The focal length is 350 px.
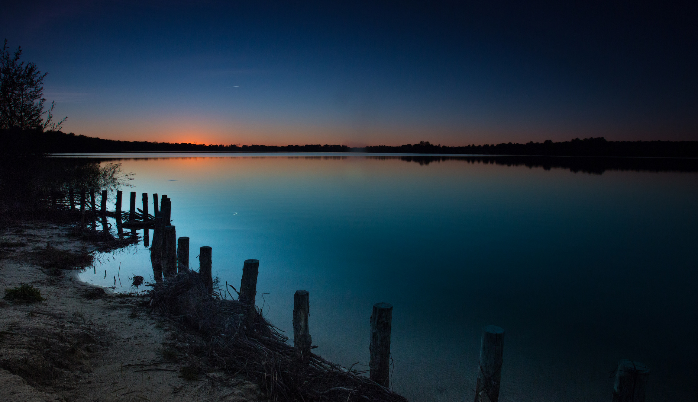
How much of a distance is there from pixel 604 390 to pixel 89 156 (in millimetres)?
80898

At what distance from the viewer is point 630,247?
1460cm

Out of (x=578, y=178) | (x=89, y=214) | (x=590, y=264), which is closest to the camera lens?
(x=590, y=264)

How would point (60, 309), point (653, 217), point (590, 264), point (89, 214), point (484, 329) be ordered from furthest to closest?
point (653, 217) → point (89, 214) → point (590, 264) → point (60, 309) → point (484, 329)

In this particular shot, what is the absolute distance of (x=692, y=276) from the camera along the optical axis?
1145 centimetres

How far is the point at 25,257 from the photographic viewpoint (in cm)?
877

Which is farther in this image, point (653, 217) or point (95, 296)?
point (653, 217)

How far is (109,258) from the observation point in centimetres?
1104

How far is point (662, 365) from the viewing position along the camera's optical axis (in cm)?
663

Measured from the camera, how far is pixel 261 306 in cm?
835

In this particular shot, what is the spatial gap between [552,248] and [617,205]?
14585 millimetres

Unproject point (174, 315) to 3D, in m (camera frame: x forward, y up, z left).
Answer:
(6.04, -1.99, 3.04)

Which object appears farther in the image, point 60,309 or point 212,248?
point 212,248

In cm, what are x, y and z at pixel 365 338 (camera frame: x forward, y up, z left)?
(694, -274, -32)

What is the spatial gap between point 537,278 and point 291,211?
14.3m

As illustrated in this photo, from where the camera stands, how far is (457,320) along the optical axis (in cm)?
809

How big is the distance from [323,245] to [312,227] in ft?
10.7

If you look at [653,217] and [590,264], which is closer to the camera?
[590,264]

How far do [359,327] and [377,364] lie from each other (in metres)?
3.01

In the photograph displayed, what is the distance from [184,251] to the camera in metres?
7.18

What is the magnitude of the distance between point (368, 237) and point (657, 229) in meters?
15.2

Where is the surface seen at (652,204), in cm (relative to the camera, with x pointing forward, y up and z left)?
(2486, -25, -2170)

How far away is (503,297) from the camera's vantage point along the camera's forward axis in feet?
31.4
